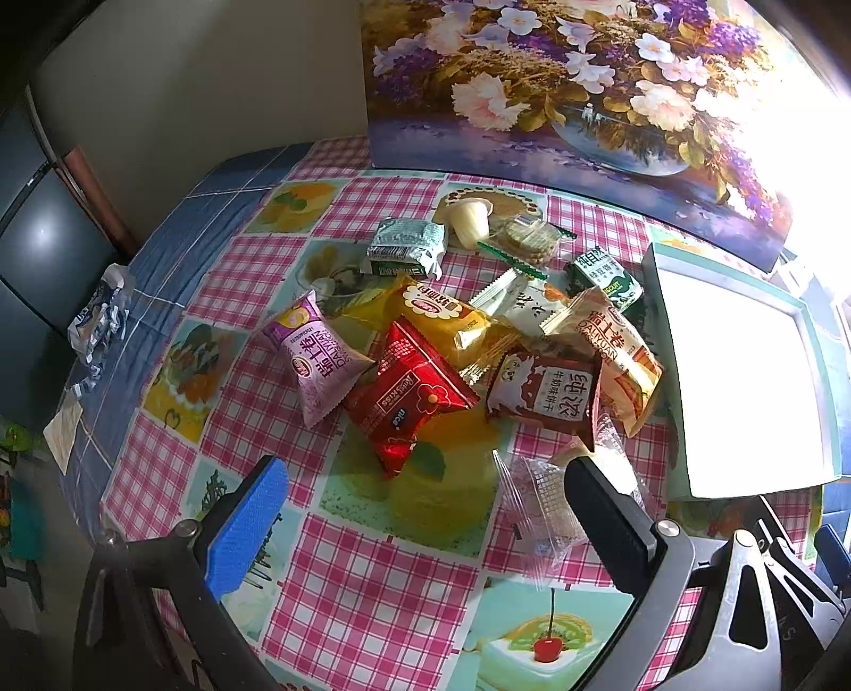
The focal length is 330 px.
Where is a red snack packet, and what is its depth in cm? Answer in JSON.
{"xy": [415, 385], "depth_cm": 18.2}
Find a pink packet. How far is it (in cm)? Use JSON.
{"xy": [326, 368], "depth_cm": 21.2}
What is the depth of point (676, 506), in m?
0.169
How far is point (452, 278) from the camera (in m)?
0.278
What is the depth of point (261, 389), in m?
0.249
